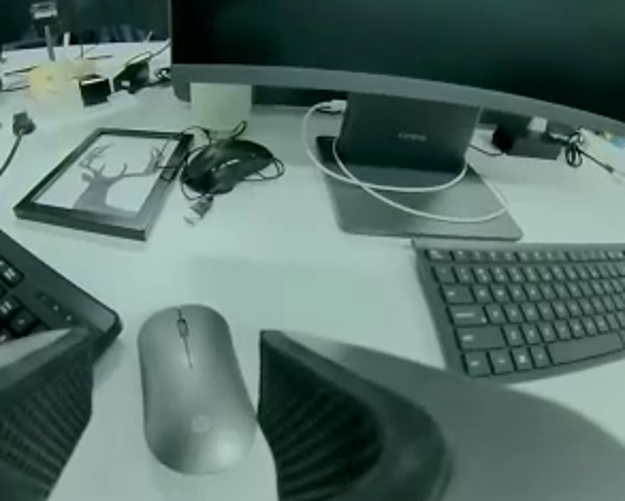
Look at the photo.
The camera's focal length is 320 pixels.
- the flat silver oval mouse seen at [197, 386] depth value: 17 cm
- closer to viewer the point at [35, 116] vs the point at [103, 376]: the point at [103, 376]
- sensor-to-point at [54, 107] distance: 35 cm
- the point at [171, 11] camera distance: 19 cm
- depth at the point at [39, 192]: 25 cm
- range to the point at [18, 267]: 18 cm
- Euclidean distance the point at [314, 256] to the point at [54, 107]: 45 cm
